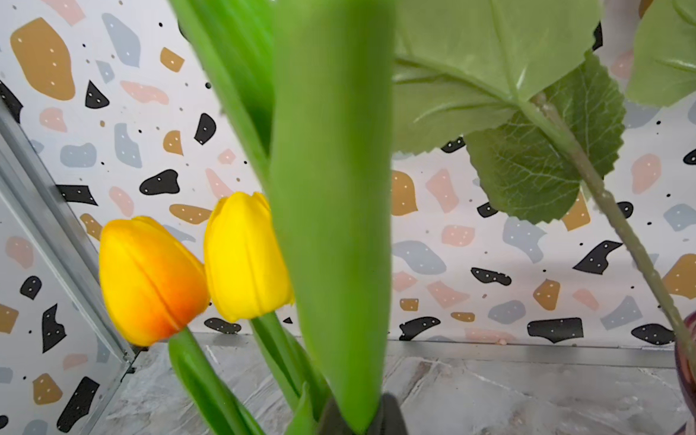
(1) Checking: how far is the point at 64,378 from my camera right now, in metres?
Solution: 0.502 m
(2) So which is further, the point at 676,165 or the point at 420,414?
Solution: The point at 420,414
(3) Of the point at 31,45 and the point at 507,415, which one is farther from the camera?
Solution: The point at 507,415
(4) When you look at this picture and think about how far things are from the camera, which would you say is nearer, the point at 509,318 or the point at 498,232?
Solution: The point at 498,232
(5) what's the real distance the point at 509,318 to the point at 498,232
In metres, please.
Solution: 0.110 m
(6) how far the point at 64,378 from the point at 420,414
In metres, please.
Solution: 0.422 m
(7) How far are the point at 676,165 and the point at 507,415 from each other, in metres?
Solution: 0.252 m
